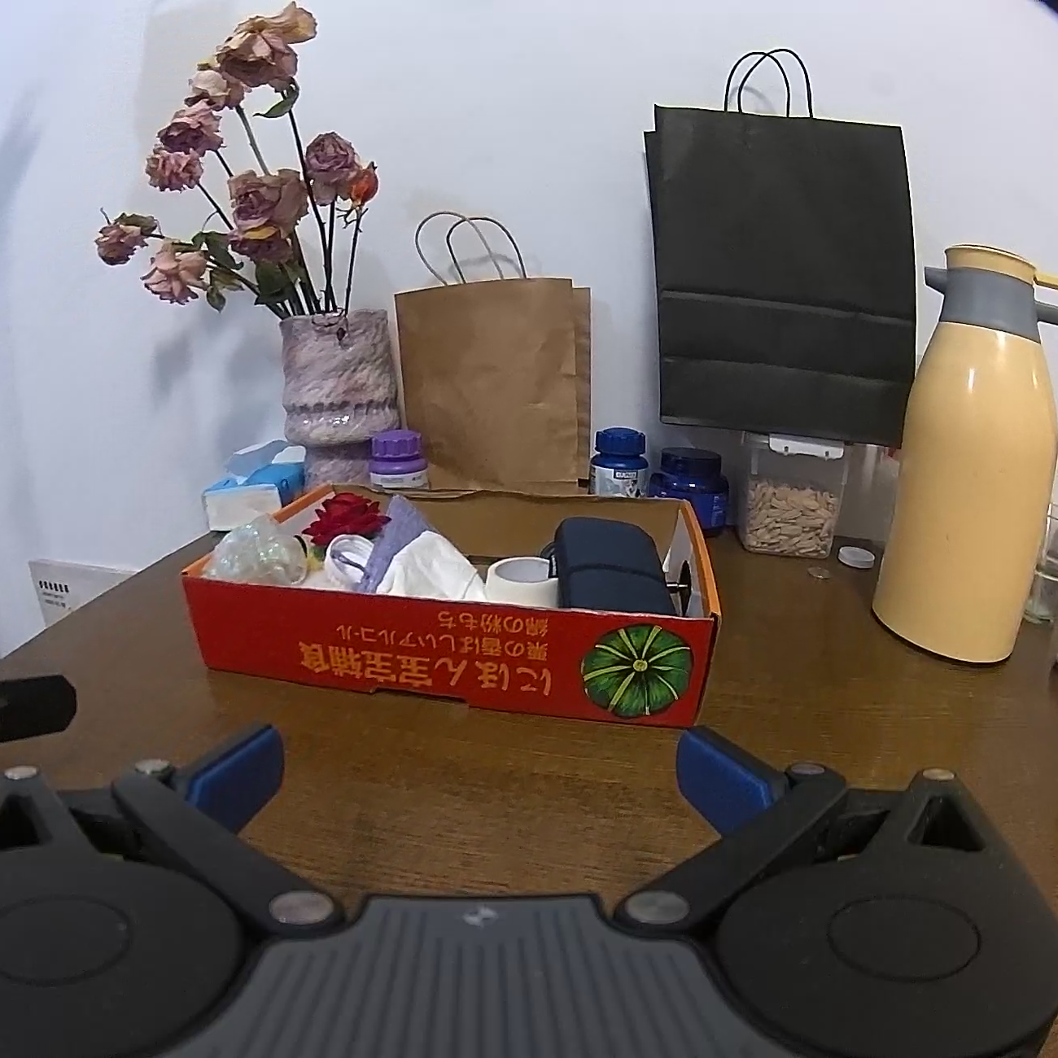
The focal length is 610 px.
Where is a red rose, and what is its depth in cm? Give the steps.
Pixel: (356, 516)
Edge pixels: (309, 525), (379, 509)
Size in pixels = √((379 − 309)² + (525 − 509)²) = 72 px
Real size ≈ 5.2 cm
Depth = focal length × real size / size in pixels = 610 × 5.2 / 72 = 44.1 cm
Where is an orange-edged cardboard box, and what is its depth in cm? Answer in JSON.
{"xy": [491, 655], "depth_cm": 32.3}
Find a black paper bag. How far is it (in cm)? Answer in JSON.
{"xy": [780, 222], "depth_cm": 42.7}
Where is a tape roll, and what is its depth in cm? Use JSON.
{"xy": [518, 582], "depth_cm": 42.1}
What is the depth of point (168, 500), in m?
0.886
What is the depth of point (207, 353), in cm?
76.3
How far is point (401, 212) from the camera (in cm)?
61.3
